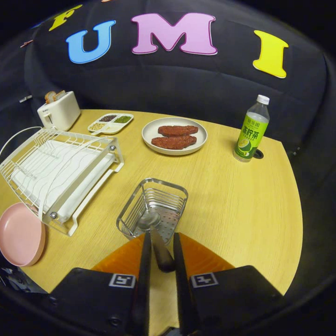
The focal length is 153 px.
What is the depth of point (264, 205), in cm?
29.8
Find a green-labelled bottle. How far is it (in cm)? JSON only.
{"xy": [251, 130], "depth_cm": 32.7}
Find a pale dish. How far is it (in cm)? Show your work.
Location: (150, 133)
Edge pixels: (142, 136), (207, 136)
Apparent size = 207 - 142 = 65 px
Real size ≈ 20.3 cm
Depth = focal length · real size / apparent size = 153 · 20.3 / 65 = 47.8 cm
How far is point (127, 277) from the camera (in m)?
0.07
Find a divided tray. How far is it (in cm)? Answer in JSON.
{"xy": [110, 123], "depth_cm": 53.8}
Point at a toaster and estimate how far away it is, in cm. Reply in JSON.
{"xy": [58, 111], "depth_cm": 45.3}
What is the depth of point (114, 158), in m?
0.38
